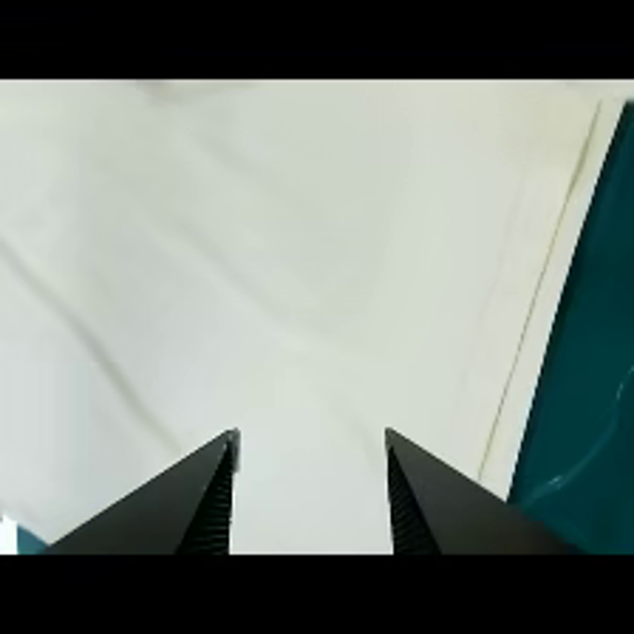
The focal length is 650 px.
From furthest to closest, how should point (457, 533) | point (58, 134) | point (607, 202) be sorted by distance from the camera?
point (58, 134), point (607, 202), point (457, 533)

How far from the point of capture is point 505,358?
304 millimetres

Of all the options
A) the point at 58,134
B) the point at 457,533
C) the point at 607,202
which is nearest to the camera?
the point at 457,533

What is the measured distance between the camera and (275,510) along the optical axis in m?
0.391

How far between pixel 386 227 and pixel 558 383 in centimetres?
10.7

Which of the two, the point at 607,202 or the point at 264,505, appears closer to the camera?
the point at 607,202

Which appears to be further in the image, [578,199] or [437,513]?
[578,199]

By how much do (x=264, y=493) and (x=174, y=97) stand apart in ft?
0.753

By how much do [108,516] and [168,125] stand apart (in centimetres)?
27.3

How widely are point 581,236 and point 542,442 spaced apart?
9.9cm

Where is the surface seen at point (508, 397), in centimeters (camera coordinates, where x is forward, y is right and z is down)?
(31.0, 11.1, 2.2)

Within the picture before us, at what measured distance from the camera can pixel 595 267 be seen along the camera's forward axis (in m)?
0.276

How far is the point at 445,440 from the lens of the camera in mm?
328

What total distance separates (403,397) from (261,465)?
0.333ft

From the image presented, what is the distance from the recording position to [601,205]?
0.880 ft

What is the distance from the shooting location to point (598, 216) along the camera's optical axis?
0.270 m

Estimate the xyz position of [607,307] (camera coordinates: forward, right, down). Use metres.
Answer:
(0.279, 0.142, -0.019)

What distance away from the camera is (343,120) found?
0.304 metres

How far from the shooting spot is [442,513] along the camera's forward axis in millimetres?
120

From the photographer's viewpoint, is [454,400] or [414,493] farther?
[454,400]

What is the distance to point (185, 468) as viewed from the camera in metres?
0.142

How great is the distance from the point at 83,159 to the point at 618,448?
1.046 feet

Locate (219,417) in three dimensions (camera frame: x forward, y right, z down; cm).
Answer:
(39.0, -3.4, 3.9)
